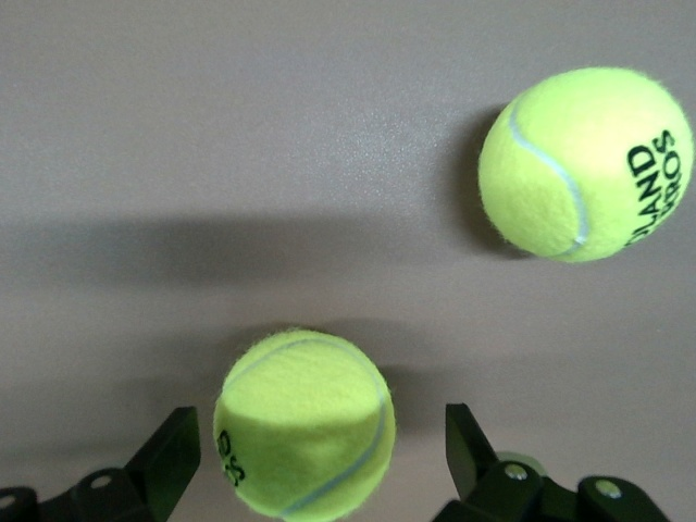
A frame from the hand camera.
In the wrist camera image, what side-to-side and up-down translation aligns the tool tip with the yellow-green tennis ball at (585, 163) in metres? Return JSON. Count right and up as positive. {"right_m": 0.081, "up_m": 0.093}
